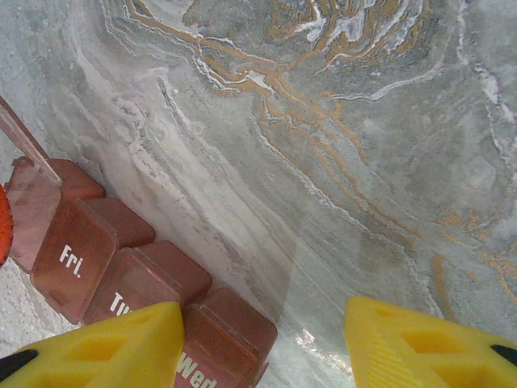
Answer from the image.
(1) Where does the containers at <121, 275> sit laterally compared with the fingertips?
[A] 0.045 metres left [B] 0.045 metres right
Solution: A
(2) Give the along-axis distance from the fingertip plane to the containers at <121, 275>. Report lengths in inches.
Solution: 0.4 inches
